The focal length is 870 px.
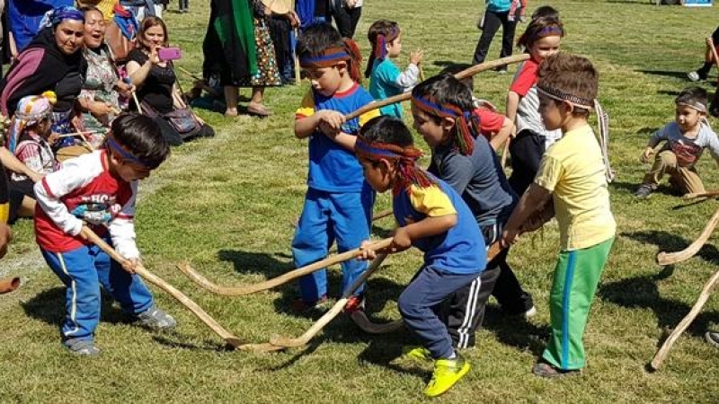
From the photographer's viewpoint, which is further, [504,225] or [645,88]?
[645,88]

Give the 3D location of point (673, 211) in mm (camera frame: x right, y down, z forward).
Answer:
(2796, 84, 7766)

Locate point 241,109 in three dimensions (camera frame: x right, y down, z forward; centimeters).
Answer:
(-158, -125, 1168)

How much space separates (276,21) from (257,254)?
6299 millimetres

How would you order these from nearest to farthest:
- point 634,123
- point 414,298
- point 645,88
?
point 414,298 < point 634,123 < point 645,88

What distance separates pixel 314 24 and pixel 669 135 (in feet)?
14.5

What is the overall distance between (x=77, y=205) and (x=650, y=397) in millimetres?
3113

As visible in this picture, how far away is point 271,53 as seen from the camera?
11.2 metres

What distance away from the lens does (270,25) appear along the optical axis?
12.0 metres

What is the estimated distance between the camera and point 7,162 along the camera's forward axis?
20.7 ft

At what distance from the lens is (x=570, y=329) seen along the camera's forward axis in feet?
14.6

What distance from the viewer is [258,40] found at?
10.9 metres

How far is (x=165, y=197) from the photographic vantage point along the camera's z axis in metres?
7.98

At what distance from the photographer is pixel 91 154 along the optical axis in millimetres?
4566

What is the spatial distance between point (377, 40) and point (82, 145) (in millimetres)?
2753

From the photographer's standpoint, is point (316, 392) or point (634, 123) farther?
point (634, 123)

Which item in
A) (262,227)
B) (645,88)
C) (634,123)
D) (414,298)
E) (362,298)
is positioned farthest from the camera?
(645,88)

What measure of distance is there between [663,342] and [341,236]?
1971 mm

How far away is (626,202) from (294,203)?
3.07 m

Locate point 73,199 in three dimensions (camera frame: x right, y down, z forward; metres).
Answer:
(-1.50, -0.01, 4.56)

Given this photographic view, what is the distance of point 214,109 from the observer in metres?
11.6

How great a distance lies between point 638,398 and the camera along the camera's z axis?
441cm

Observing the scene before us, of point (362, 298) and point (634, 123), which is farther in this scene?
point (634, 123)
